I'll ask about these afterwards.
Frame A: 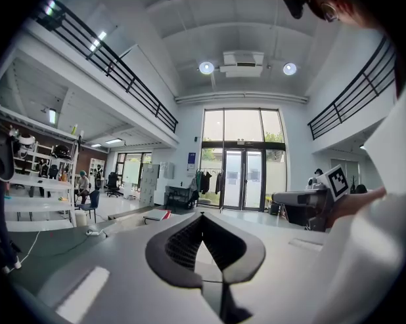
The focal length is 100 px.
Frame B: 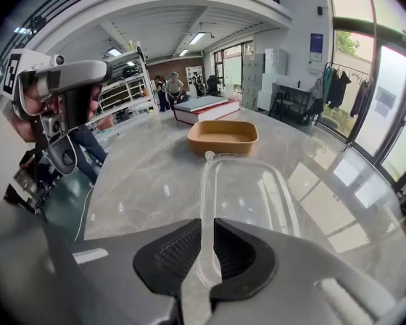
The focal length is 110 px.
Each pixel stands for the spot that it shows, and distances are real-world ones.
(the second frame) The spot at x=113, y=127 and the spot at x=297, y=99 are 14.1 ft apart.
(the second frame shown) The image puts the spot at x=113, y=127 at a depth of 6.7 ft.
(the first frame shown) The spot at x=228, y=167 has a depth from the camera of 12.6 ft.
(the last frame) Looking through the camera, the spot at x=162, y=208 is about 0.6 ft away.
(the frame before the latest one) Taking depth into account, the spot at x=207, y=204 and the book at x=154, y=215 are 11.0 ft apart.
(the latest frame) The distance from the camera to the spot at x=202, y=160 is 0.8 ft.
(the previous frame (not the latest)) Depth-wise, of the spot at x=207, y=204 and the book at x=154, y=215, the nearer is the book at x=154, y=215.
